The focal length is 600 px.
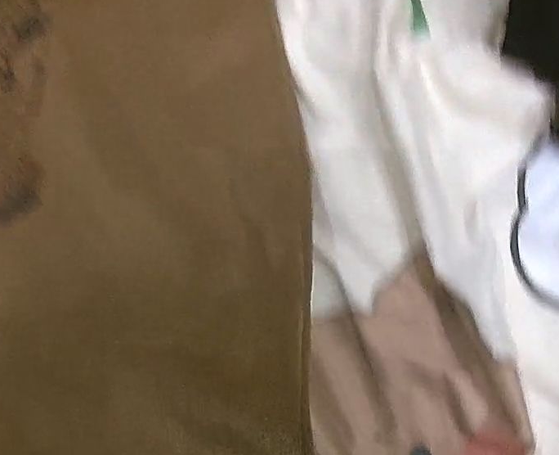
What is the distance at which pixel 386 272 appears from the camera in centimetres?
27.4

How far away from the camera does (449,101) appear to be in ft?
0.944

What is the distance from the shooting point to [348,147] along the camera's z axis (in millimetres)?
299

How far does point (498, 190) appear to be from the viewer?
266 mm

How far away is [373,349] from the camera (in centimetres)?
26.4

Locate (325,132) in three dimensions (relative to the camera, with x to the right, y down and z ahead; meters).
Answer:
(0.023, -0.049, 0.305)

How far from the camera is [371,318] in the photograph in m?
0.270

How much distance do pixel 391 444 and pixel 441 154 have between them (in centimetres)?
13.7

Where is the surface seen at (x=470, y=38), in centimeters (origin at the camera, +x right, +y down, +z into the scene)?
(9.8, -10.3, 29.6)

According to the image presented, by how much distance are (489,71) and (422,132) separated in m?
0.050

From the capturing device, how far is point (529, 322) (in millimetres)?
244

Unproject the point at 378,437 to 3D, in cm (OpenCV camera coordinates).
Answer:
(4.4, 9.1, 24.9)

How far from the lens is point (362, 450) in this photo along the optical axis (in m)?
0.247

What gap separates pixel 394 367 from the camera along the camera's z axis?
0.259 meters
